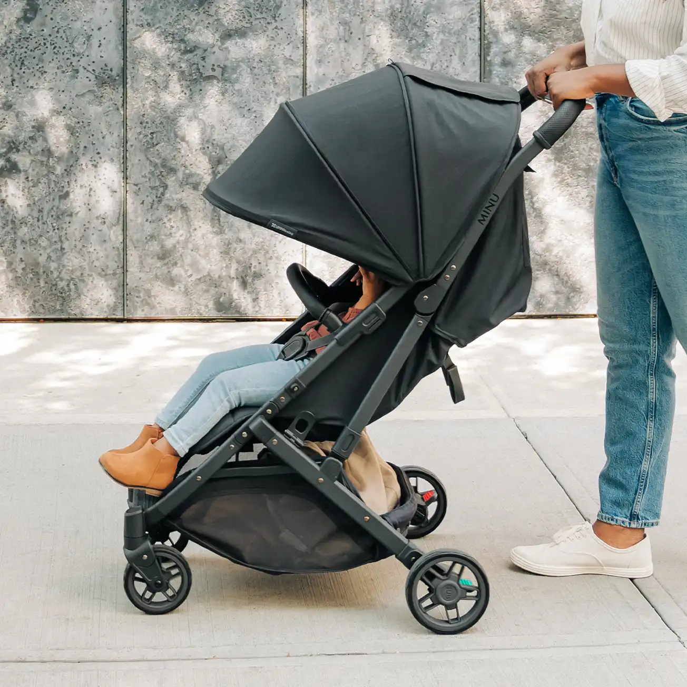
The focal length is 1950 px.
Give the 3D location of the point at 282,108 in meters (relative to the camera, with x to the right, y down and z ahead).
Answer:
(-0.17, -0.64, 5.27)

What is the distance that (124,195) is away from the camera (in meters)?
11.7

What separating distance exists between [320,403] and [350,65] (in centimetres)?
655

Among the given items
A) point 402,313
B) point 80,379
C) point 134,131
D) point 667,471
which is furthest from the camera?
point 134,131

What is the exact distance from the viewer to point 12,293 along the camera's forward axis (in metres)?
11.8

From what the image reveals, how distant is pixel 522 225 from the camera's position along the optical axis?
539 cm

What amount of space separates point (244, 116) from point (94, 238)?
1.16 m

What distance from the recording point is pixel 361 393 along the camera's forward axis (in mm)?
5389

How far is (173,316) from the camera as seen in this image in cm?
1192

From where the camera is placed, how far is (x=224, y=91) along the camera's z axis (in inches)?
456

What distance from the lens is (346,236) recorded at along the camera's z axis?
5039 mm

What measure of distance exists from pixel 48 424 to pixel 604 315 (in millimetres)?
3291

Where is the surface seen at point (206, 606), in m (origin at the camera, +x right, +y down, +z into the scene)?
(-0.39, 0.75, 5.60)

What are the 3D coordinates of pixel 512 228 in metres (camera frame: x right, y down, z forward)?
(0.47, -0.32, 5.39)

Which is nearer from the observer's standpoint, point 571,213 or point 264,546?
point 264,546

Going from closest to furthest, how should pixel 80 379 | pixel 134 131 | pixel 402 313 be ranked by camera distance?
1. pixel 402 313
2. pixel 80 379
3. pixel 134 131

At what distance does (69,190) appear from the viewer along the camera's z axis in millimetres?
11634

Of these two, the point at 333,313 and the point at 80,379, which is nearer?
the point at 333,313

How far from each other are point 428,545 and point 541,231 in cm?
594

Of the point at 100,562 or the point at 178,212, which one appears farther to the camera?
the point at 178,212

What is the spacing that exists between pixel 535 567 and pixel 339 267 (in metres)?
6.08

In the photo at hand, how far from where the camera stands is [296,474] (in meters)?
5.43

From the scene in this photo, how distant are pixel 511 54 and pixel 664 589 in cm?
644
